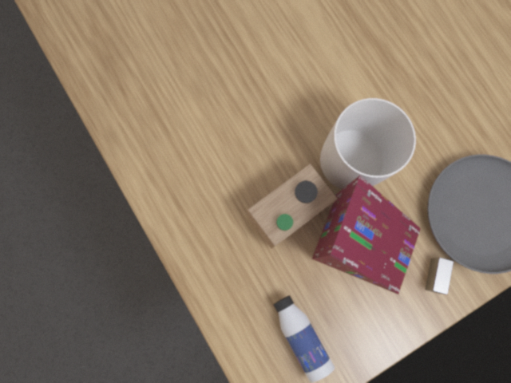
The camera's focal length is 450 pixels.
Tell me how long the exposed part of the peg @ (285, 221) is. 0.9 cm
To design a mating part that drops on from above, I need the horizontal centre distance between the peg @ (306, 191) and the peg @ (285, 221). 5.6 cm
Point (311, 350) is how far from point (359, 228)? 19.8 cm
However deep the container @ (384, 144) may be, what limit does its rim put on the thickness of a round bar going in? 11.2 cm
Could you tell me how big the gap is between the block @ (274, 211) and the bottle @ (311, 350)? 7.7 cm
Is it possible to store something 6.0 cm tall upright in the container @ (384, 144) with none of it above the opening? Yes
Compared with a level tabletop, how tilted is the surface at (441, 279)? 0 deg
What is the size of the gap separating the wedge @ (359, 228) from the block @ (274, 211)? 0.6 cm
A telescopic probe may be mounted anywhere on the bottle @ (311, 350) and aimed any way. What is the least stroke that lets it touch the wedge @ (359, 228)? 6.8 cm
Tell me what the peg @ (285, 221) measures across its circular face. 2.4 cm
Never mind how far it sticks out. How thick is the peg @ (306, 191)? 3.4 cm
